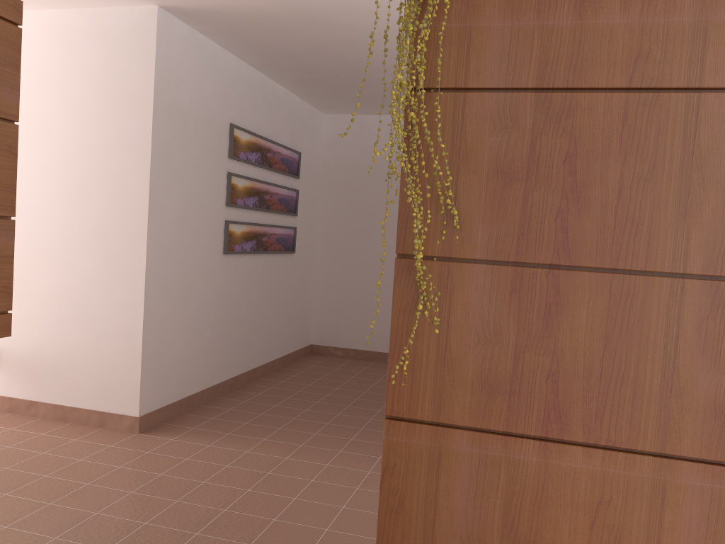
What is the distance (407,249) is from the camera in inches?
60.0

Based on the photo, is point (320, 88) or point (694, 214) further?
point (320, 88)

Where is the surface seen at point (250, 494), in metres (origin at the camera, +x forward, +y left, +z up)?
(2.97, 0.53, -1.05)

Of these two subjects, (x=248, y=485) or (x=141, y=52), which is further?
(x=141, y=52)

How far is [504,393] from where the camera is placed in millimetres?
1474

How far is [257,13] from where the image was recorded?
11.9ft

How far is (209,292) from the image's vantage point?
4.44 m

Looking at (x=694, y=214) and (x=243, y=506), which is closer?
(x=694, y=214)

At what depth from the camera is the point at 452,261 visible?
1515 mm

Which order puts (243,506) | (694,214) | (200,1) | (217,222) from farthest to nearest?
(217,222)
(200,1)
(243,506)
(694,214)

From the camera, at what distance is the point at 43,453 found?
3312mm

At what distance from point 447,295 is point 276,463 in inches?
87.6

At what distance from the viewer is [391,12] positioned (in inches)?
137

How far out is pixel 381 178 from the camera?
6360 mm

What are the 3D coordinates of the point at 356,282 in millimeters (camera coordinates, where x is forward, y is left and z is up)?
(6468, 62, -113)

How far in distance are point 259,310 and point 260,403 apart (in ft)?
3.18

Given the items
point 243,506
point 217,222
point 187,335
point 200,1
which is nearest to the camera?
point 243,506

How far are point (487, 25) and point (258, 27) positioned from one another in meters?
2.77

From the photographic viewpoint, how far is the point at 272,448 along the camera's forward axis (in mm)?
3628

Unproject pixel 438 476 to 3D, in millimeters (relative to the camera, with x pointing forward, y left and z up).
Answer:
(1522, -184, -495)

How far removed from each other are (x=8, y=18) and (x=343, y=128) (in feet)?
14.6

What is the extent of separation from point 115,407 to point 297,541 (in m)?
1.76

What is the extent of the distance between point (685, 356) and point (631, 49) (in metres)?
0.68
